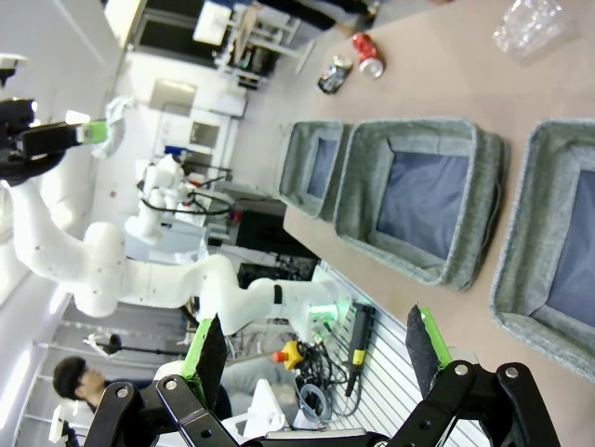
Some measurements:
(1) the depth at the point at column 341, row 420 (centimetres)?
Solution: Roughly 86.0 cm.
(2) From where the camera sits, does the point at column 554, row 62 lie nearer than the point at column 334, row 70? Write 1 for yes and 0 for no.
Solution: 1
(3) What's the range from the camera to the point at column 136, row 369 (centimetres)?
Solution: Roughly 368.2 cm.
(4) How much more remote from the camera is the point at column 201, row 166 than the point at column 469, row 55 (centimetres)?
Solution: Roughly 510.0 cm.
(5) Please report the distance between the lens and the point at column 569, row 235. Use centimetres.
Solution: Roughly 29.3 cm.
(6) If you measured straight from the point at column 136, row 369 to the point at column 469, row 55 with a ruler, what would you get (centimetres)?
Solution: Roughly 441.5 cm.
